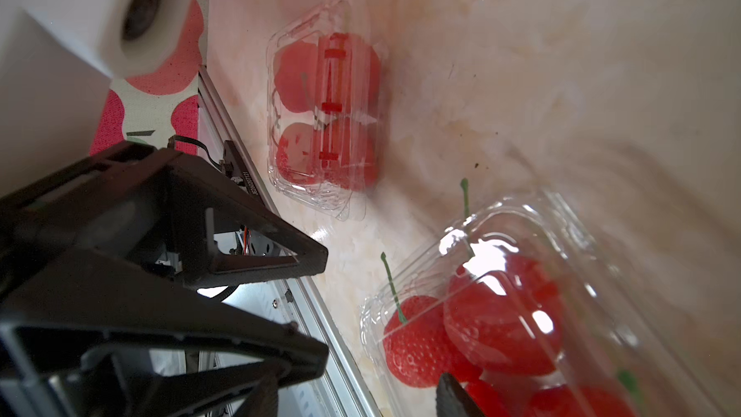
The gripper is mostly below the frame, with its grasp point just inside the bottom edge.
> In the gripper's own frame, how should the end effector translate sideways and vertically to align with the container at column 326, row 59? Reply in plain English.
Move 15mm to the left and 100mm up.
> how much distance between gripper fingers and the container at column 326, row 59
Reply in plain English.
It measures 146mm.
